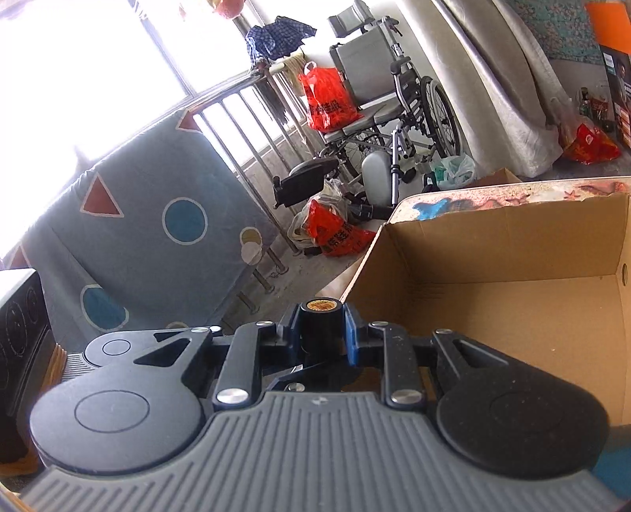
Can you tell me which is farther away, pixel column 135, row 194 or the black cylinder at column 319, row 315?
A. pixel column 135, row 194 B. the black cylinder at column 319, row 315
=> A.
Can you see whether pixel column 358, row 148 or pixel column 362, row 35 is farther from the camera?
A. pixel column 362, row 35 B. pixel column 358, row 148
=> B.
What's the depth of pixel column 156, row 144 in this frame?
A. 13 in B. 25 in C. 45 in
=> C.
Compute the depth of pixel column 106, row 40 in camera coordinates.
A. 14 in B. 24 in C. 41 in
=> C.
What's the camera depth reading for pixel column 267, row 288?
A. 40 in B. 63 in C. 26 in
=> B.
Depth estimate for pixel column 404, row 107, please.
A. 23 in B. 44 in C. 83 in D. 12 in
=> B.
how far away is pixel column 404, row 107 from the black cylinder at column 319, row 315
A. 31 in B. 127 in C. 50 in D. 80 in
=> C.
